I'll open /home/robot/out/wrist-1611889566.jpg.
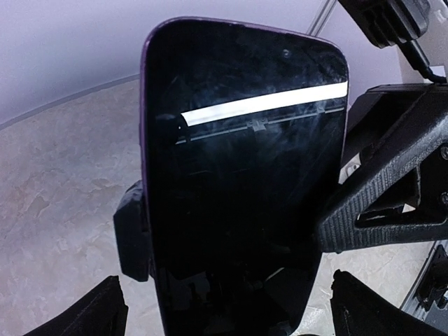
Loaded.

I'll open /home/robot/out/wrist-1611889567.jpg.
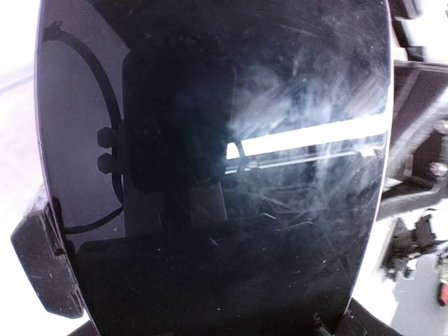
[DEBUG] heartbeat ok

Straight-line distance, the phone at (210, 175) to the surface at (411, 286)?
74.2 centimeters
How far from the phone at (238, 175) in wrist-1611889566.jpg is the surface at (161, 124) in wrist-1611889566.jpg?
2.6 centimeters
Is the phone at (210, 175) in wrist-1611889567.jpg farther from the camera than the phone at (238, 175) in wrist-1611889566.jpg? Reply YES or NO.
NO
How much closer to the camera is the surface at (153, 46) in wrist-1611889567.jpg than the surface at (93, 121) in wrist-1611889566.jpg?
36.5 centimeters
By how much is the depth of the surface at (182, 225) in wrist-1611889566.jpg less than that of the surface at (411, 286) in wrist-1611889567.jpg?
41.2 centimeters
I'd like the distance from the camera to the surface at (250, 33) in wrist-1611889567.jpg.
4.1 centimeters
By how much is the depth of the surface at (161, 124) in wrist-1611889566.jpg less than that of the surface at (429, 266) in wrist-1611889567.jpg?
50.0 centimeters
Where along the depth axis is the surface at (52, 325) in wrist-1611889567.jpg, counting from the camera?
20.5 centimeters
